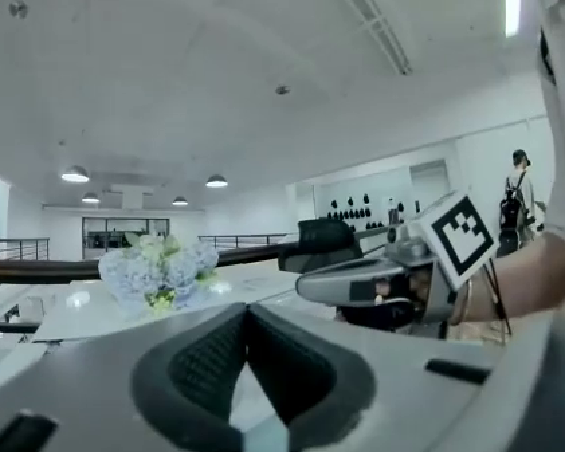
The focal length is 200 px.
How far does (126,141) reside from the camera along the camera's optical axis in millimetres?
3389

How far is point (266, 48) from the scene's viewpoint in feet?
7.25

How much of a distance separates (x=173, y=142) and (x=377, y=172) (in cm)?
511.2

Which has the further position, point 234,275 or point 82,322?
point 234,275

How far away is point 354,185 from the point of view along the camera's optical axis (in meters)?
5.36

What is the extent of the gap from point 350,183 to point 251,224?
2966 millimetres

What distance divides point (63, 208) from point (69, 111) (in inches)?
146.38

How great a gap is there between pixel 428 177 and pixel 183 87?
221.25 inches

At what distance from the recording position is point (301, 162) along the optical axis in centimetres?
432.2

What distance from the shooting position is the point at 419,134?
2.81 metres

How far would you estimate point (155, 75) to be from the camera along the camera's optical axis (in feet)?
7.00

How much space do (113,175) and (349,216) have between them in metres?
6.89

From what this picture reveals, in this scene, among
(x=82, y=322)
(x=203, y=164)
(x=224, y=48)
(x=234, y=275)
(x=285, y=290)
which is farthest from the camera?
(x=203, y=164)

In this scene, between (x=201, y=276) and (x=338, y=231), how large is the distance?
0.94m

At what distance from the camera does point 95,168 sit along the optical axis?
12.568 ft

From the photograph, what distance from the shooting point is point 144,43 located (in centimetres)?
155.7

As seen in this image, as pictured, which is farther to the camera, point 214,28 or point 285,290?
point 214,28

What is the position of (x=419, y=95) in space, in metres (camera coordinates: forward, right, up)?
(2.663, 2.328, 2.030)

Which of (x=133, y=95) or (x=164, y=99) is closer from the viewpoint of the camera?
(x=133, y=95)

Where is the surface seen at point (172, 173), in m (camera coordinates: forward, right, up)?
(5.050, -3.107, 1.462)

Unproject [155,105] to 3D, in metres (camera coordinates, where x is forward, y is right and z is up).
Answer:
(2.730, -2.211, 2.127)

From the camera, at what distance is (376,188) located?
5.03 m

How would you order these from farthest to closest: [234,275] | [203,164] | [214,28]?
[203,164]
[214,28]
[234,275]
